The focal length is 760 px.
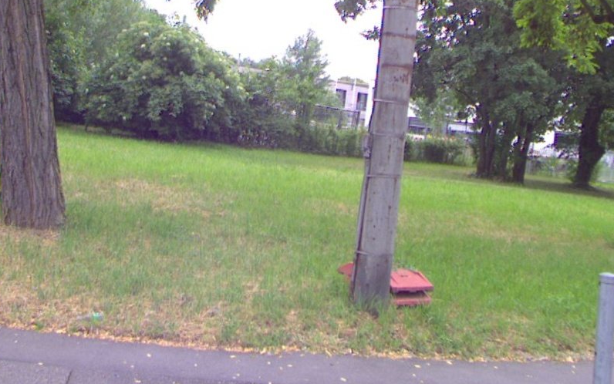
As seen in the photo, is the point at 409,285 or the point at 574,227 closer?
the point at 409,285

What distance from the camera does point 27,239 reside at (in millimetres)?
6625

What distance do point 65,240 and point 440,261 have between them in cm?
385

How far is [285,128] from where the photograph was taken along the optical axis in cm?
2882

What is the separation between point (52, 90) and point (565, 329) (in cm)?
482

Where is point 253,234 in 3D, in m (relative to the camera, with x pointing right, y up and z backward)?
(-0.61, -0.45, -8.47)

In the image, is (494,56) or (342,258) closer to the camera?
(342,258)

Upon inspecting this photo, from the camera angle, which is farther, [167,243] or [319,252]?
[319,252]

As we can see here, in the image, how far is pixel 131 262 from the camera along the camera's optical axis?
20.5 feet

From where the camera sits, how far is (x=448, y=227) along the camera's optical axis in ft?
37.2

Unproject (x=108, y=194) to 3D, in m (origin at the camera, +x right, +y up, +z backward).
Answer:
(-2.64, -0.04, -9.91)

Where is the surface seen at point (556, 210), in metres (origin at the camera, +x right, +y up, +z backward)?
(4.96, -0.35, -15.96)

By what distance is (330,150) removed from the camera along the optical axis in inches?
1276

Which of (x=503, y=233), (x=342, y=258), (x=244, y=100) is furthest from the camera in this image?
(x=244, y=100)

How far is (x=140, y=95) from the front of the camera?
2313cm

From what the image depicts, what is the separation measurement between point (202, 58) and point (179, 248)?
17872mm

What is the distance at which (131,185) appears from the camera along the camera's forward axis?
11235 millimetres

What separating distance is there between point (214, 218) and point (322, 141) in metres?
22.7

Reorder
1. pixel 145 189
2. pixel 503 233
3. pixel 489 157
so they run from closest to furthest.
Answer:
pixel 145 189 → pixel 503 233 → pixel 489 157

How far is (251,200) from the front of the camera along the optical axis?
11278 mm

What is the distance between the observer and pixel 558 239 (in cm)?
1184

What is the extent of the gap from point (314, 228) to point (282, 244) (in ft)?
5.03

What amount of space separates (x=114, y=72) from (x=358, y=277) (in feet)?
65.6
